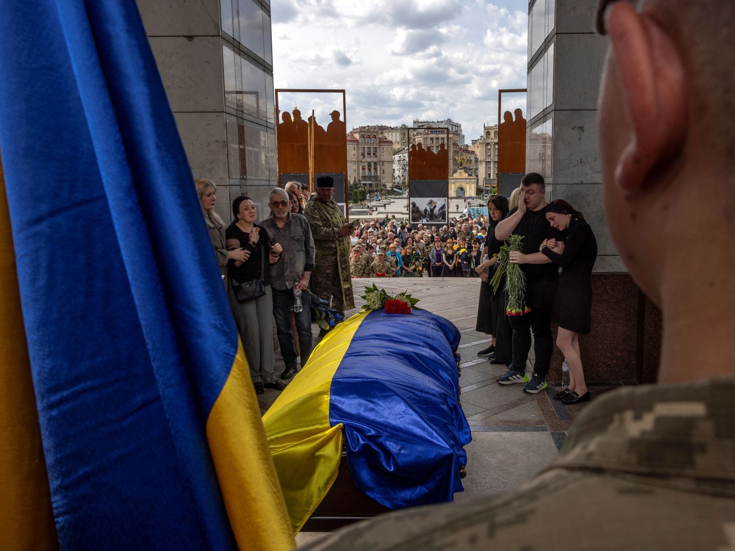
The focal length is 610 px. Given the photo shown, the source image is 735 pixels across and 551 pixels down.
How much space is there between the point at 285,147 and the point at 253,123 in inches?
342

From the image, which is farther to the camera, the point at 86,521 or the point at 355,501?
the point at 355,501

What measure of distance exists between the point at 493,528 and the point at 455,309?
31.0 feet

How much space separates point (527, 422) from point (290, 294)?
2603mm

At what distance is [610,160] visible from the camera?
52 cm

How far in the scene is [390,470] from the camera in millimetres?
3062

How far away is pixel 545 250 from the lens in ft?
16.5

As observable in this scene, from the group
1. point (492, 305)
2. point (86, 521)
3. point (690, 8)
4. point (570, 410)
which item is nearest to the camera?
point (690, 8)

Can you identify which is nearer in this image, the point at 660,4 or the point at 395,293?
the point at 660,4

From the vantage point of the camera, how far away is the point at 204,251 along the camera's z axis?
3.52 feet

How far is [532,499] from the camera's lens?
0.41 meters

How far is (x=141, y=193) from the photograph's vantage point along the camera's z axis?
105 centimetres

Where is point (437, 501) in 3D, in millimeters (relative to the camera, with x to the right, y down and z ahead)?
(374, 1208, 3274)

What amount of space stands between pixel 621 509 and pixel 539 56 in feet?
21.6

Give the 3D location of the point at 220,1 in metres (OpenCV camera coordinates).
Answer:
(-1.31, -2.43, 5.45)

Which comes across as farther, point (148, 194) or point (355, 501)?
point (355, 501)

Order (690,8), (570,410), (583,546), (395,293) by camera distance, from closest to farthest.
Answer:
1. (583,546)
2. (690,8)
3. (570,410)
4. (395,293)

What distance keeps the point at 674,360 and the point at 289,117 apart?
49.7 feet

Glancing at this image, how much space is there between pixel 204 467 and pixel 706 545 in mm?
841

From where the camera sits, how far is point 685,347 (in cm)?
48

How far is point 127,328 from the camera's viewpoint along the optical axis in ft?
3.39

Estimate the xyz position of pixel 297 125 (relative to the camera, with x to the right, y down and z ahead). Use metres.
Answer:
(-1.65, -3.56, 14.54)

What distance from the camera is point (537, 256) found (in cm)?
517
